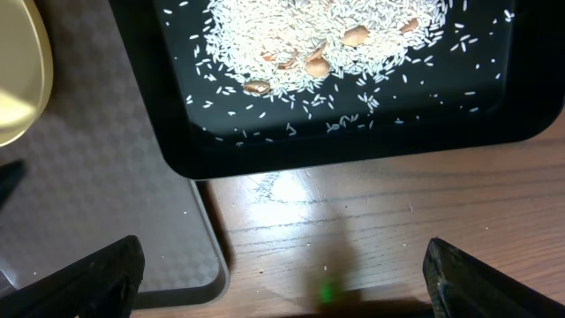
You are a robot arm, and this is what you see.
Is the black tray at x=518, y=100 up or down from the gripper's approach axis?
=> up
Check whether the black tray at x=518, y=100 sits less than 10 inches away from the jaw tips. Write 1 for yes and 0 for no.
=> 1
